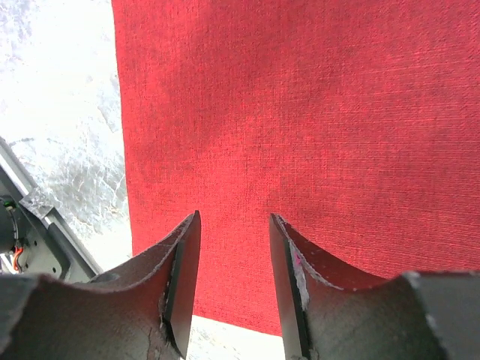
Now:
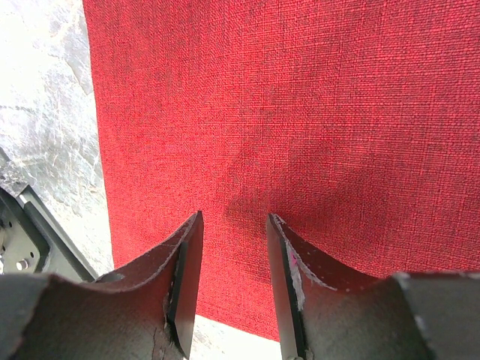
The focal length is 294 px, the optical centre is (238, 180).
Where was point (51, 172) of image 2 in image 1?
[76, 196]
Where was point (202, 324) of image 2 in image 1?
[209, 325]
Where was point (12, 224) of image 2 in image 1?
[37, 243]
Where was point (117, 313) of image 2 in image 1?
on the gripper
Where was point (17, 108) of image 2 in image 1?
[49, 142]
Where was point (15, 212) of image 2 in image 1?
[40, 232]
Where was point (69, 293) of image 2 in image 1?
on the gripper
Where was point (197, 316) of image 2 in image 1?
[206, 319]
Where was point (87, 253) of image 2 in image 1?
[107, 267]
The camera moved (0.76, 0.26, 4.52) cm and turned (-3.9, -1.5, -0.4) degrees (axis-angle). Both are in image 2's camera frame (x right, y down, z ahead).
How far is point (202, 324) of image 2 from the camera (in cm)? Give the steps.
Match in image 1: (209, 325)
Lens distortion: small
With the camera's turn undone = (209, 325) rotated by (3.9, 1.5, 0.4) degrees = (217, 300)
Parallax in y = 300 - 324 = -24 px
Pixels from centre = 300 - 180 = 120 px
Depth = (focal length * move down - pixels from centre * move ahead) / parallax = (294 * 0.26 - 120 * 4.52) / (-24) = (76.44 - 542.4) / (-24) = -465.96 / (-24) = 19.4 cm
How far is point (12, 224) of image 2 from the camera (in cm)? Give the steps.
Match in image 1: (37, 243)
Lens distortion: small
With the camera's turn undone = (37, 243) rotated by (3.9, 1.5, 0.4) degrees = (50, 220)
Parallax in x = 50 - 12 = 38 px
Pixels from centre = 50 - 238 = -188 px
Depth = (focal length * move right - pixels from centre * move ahead) / parallax = (294 * 0.76 - (-188) * 4.52) / 38 = (223.44 - (-849.76)) / 38 = 1073.2 / 38 = 28.2 cm
